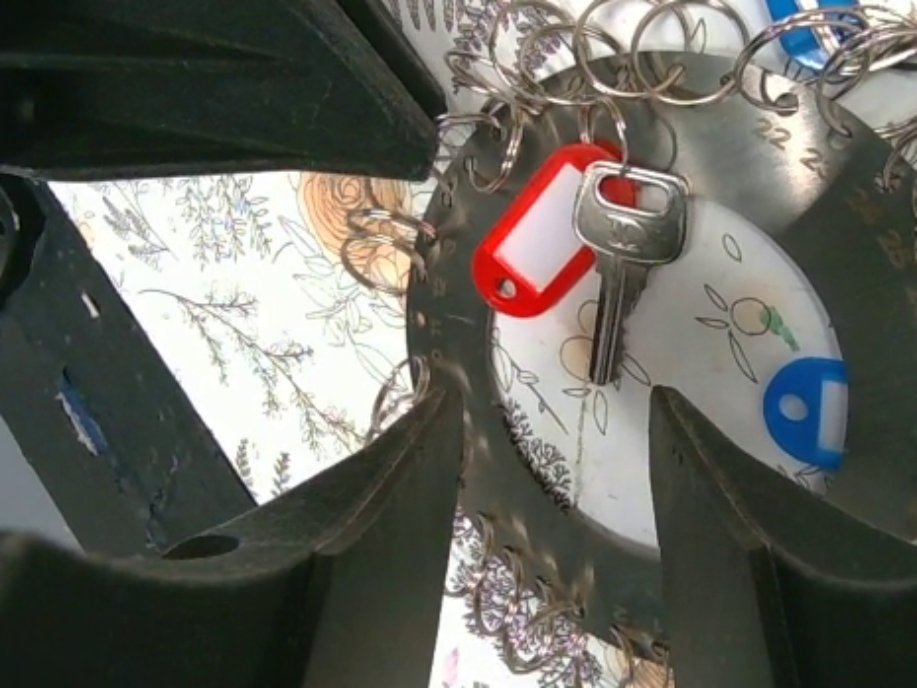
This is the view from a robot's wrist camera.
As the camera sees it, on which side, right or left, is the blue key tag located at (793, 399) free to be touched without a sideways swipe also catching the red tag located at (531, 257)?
right
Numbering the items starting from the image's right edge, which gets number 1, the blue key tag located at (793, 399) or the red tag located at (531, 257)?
the blue key tag
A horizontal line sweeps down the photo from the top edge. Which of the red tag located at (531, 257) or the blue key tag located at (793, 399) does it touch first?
the red tag
